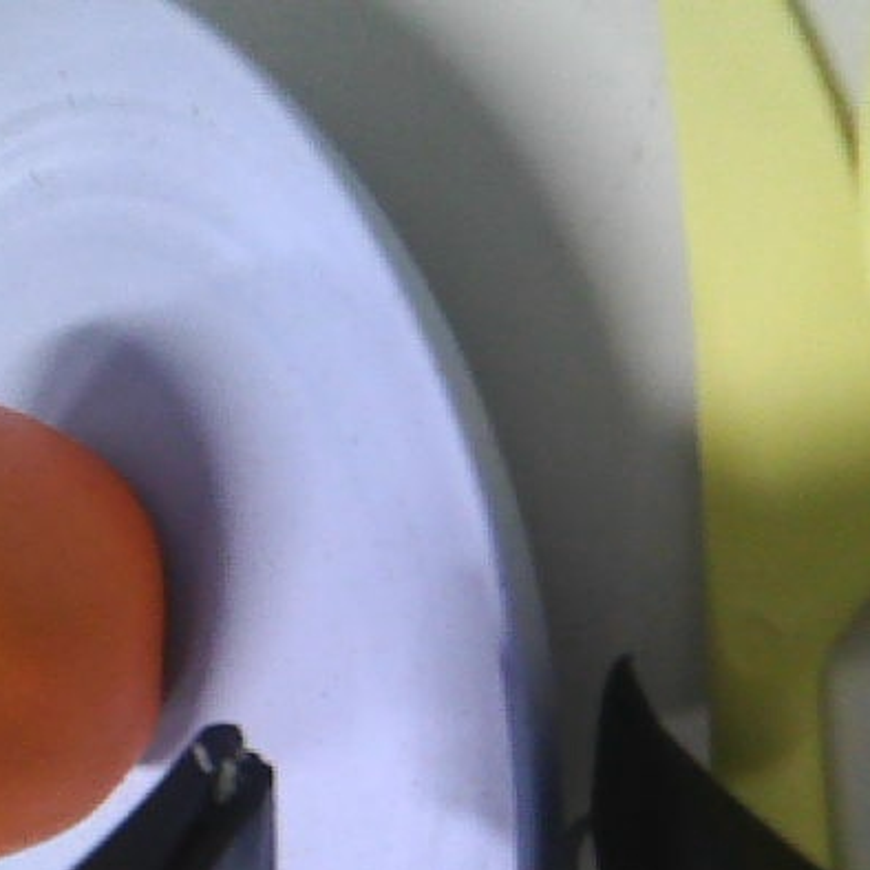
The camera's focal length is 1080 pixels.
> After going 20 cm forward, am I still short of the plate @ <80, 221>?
no
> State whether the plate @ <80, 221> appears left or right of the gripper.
left
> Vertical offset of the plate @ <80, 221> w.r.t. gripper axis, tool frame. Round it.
up: 5 cm
